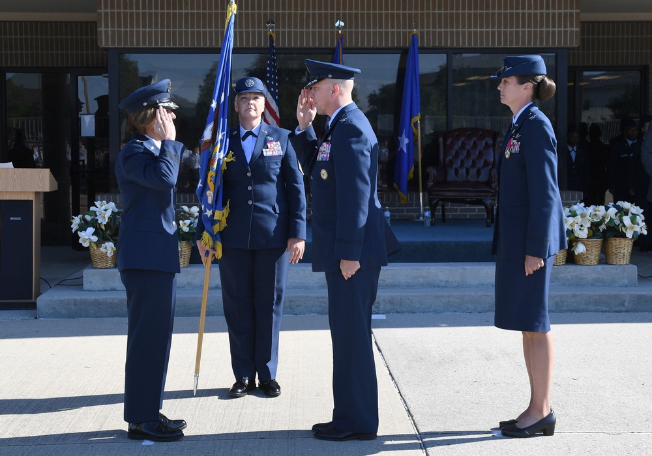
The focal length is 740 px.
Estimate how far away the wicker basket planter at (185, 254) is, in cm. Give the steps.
Edges: (185, 240), (184, 267)
True size ~ 25.3 cm
Size in the image = sqrt((185 - 184)**2 + (267 - 240)**2) = 27 px
Depth = focal length * true size / size in the image = 740 * 25.3 / 27 = 693.4 cm
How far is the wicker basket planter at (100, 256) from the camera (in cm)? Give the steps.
Edges: (89, 254), (116, 254)
True size ~ 24.2 cm
Size in the image = 116 - 89 = 27 px
Depth = focal length * true size / size in the image = 740 * 24.2 / 27 = 663.3 cm
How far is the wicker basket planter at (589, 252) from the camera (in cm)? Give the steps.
Edges: (574, 254), (600, 254)
True size ~ 24.3 cm
Size in the image = 600 - 574 = 26 px
Depth = focal length * true size / size in the image = 740 * 24.3 / 26 = 691.6 cm
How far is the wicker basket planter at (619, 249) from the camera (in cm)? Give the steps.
Edges: (604, 245), (633, 245)
True size ~ 26.9 cm
Size in the image = 633 - 604 = 29 px
Depth = focal length * true size / size in the image = 740 * 26.9 / 29 = 686.4 cm
